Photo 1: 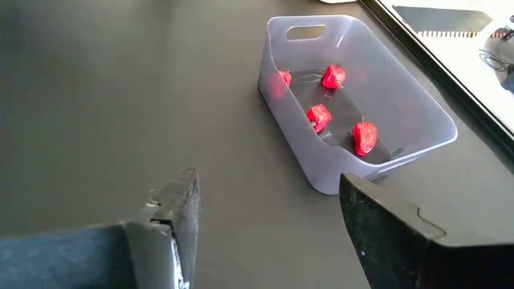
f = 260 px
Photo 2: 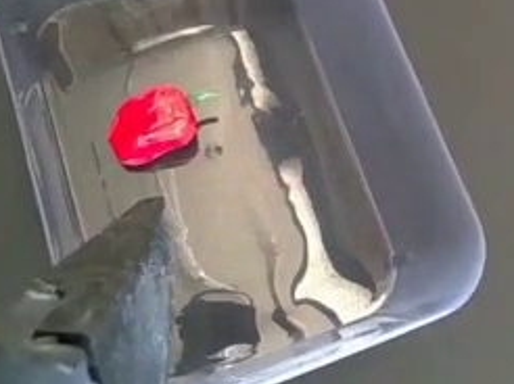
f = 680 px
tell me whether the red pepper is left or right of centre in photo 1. Right
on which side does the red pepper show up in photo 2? Left
